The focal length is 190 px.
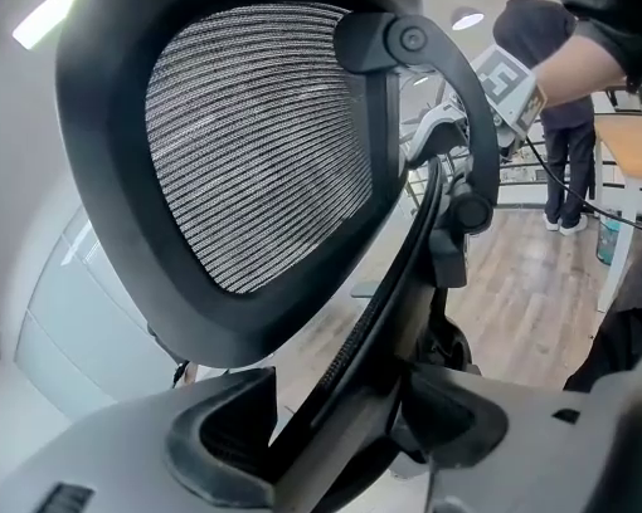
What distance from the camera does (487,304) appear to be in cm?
82.4

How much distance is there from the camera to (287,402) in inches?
50.16

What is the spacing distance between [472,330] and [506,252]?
677 mm

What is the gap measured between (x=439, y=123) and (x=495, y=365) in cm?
101.1

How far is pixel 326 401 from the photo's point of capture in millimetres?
74

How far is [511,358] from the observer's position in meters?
0.541

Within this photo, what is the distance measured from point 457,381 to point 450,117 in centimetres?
30.6

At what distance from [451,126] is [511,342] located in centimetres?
102.1

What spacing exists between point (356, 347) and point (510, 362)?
104.1cm

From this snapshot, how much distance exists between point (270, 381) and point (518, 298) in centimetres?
128.3

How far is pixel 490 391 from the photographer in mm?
48

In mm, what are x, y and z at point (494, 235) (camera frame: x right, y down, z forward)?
(1363, -198, 1157)

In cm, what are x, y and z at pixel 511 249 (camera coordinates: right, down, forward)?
(132.4, -8.1, 95.4)

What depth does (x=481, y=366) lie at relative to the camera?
2.033 feet

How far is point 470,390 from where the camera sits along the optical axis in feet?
0.175

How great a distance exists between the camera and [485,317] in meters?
0.782

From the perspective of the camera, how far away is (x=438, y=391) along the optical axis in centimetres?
6.2

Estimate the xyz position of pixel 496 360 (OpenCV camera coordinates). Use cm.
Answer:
(81.6, 47.8, 58.9)
